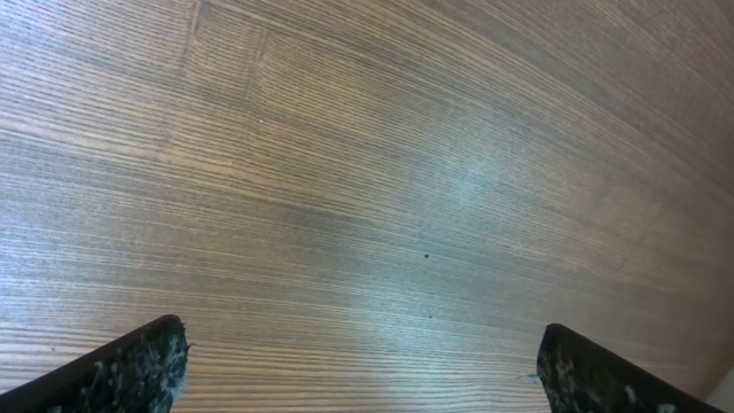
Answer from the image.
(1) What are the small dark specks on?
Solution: The small dark specks are on the brown wood-grain surface.
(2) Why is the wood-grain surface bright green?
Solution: It isn't green; it's brown.
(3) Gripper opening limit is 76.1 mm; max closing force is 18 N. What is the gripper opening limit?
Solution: The gripper opening limit is 76.1 mm.
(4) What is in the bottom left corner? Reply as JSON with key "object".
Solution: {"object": "dark gripper finger"}
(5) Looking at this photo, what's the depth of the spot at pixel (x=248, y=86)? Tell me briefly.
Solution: Close to 22.3 cm.
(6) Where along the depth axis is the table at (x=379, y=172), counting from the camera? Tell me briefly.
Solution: Roughly 27.5 cm.
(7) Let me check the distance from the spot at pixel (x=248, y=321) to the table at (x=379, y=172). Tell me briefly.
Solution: ~15.2 cm
